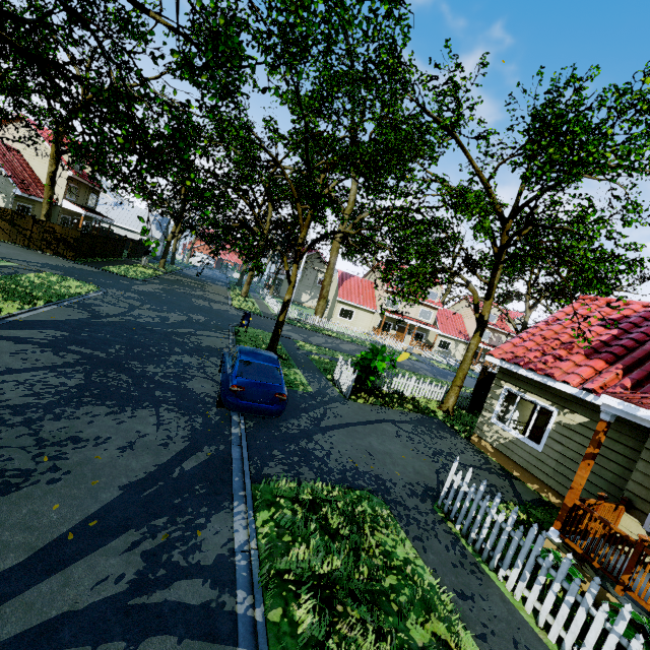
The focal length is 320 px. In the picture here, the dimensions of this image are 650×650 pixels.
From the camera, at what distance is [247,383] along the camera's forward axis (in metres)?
8.12

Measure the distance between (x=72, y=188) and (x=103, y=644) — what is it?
39126 millimetres

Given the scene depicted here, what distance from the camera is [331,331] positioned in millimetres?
33125

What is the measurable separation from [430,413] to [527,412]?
12.1ft

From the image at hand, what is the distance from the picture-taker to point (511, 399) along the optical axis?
1176 centimetres

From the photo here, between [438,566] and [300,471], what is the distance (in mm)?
2965

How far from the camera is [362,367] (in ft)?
43.6

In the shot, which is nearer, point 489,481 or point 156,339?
point 489,481

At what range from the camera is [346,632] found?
12.9 ft

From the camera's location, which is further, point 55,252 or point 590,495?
point 55,252

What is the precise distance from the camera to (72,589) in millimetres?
3447

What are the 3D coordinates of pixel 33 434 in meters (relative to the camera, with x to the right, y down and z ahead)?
(-4.90, 1.83, 5.46)

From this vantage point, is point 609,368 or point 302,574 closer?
point 302,574

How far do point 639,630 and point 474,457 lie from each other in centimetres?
564

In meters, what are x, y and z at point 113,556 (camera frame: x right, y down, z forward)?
(-2.56, 2.80, 3.93)

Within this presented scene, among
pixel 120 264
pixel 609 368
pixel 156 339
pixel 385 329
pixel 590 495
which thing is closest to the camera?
pixel 590 495

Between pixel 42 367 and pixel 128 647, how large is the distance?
6.95m

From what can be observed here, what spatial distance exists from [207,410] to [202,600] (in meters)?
4.89

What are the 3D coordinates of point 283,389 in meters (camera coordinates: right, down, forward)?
(-1.08, 1.69, 8.53)

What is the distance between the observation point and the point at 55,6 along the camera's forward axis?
29.9ft

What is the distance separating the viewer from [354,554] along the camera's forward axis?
5.12 metres

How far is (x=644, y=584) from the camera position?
5.98 m

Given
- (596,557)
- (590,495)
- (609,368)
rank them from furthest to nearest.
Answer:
(609,368), (590,495), (596,557)
